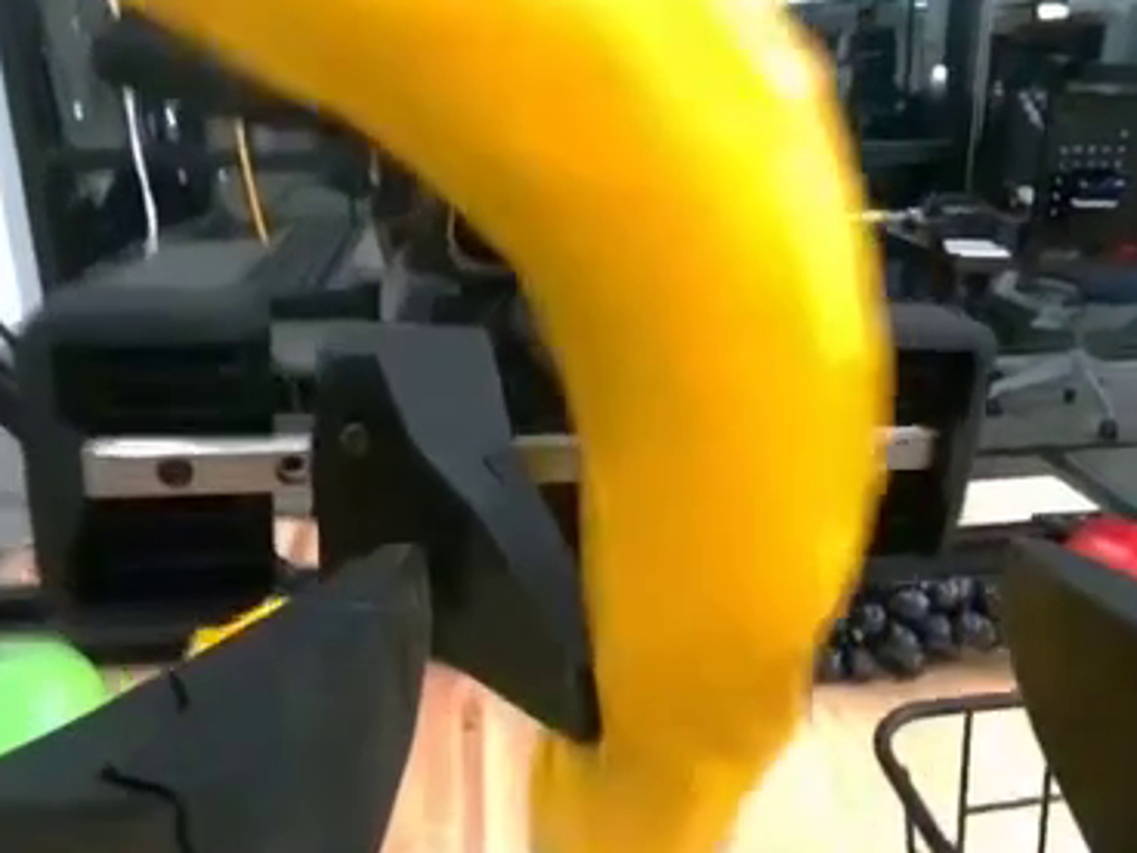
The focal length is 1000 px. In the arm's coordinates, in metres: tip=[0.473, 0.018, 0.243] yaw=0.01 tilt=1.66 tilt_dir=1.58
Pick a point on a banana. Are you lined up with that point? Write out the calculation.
Banana: at (678, 375)
Where the gripper would land if it went straight down: (729, 636)
Error right in the image ≈ -0.006 m
Error up in the image ≈ -0.003 m
Image right, in the arm's axes = (cos(yaw), sin(yaw)) = (cos(0.01), sin(0.01)) = (1.000, 0.010)
Image up, in the arm's axes = (-sin(yaw), cos(yaw)) = (-0.010, 1.000)
Move = error right × image right + error up × image up = -0.006 × (1.000, 0.010) + (-0.003) × (-0.010, 1.000) = (-0.006, -0.003) m
Goal = tip + move = (0.473, 0.018) + (-0.006, -0.003) = (0.467, 0.015) m
Distance to move = √((-0.006)² + (-0.003)²) = 0.007 m
Lined up (within 0.02 m)? 0.007 < 0.02, so yes
